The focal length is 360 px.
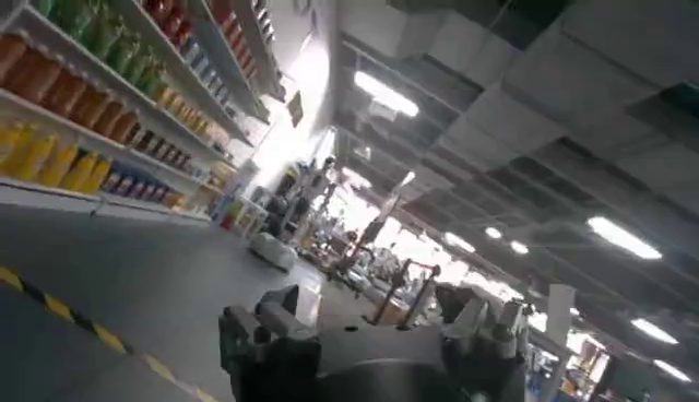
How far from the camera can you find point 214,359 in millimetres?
1375
